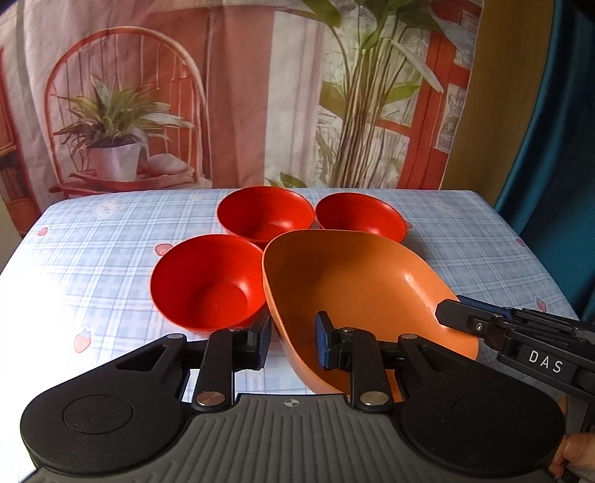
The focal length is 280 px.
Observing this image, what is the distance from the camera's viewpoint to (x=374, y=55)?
377 millimetres

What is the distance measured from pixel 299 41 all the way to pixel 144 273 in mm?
419

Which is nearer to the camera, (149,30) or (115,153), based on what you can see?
(149,30)

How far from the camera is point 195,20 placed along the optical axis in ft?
1.047

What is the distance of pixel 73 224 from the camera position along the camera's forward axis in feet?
1.152

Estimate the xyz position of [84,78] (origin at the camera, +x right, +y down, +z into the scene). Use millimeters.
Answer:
(-395, -328, 345)

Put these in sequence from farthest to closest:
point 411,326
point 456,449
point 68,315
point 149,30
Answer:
point 149,30 > point 68,315 > point 411,326 > point 456,449

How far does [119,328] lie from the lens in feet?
0.779

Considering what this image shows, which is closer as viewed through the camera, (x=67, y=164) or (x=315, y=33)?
(x=315, y=33)

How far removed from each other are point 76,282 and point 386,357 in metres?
0.352

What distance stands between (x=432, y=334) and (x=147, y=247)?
1.087 feet

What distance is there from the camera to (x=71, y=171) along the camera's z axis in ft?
1.593

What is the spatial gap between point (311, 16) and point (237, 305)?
0.444 metres

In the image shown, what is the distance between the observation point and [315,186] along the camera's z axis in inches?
22.22

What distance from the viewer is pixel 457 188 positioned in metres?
0.553

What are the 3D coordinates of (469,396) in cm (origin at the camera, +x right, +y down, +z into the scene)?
(4.5, 3.7, 5.2)

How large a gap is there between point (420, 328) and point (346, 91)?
415mm

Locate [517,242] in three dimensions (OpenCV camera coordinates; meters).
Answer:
(0.426, -0.013, 0.397)

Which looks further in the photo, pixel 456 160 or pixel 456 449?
pixel 456 160

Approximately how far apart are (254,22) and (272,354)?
1.541ft

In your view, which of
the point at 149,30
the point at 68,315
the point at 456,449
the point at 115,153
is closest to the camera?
the point at 456,449

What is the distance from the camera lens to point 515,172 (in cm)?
51.8

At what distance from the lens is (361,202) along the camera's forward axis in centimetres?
36.8
